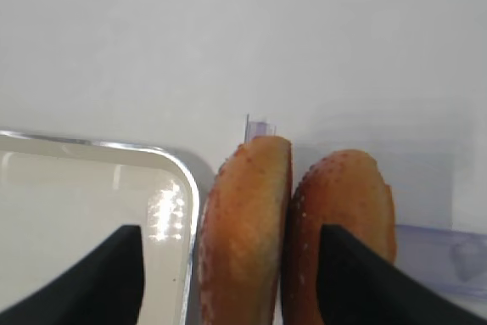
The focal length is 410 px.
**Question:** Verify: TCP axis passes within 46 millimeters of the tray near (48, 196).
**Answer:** no

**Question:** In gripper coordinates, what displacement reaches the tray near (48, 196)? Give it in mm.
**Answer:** 106 left; 37 down; 116 forward

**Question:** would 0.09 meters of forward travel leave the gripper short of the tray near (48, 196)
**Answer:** yes

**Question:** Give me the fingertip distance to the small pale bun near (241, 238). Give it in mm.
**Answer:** 5

